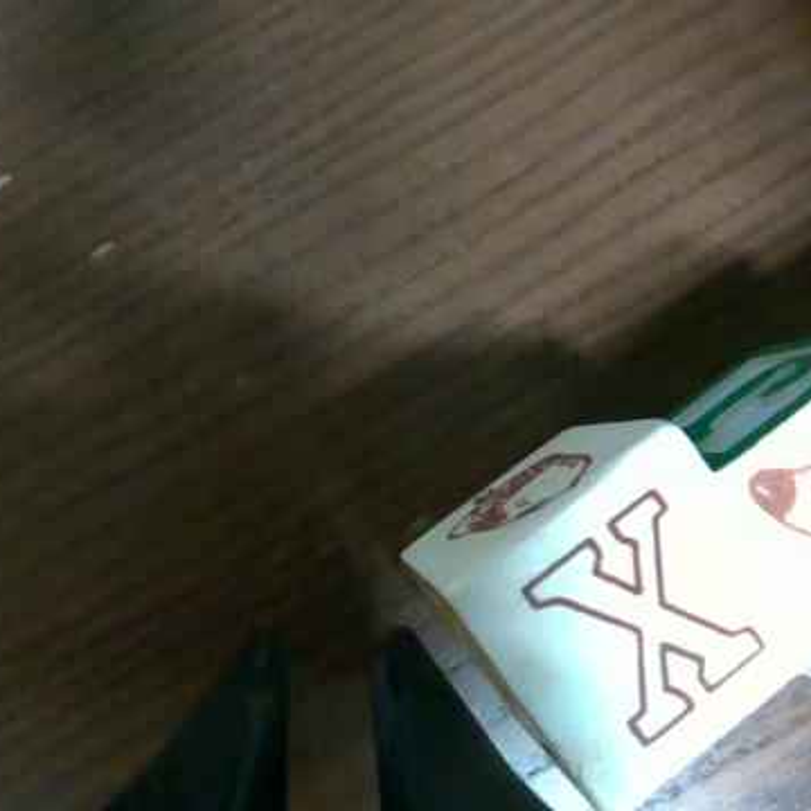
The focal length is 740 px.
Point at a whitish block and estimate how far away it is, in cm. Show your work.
Position in the image: (613, 593)
Endpoints: (518, 466), (728, 728)
Apparent span = √((728 - 518)² + (728 - 466)²) = 336 px
Physical span ≈ 3.5 cm
Distance = focal length · physical span / apparent span = 740 · 3.5 / 336 = 7.7 cm
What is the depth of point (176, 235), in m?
0.104
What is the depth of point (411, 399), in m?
0.104
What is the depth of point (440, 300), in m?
0.106
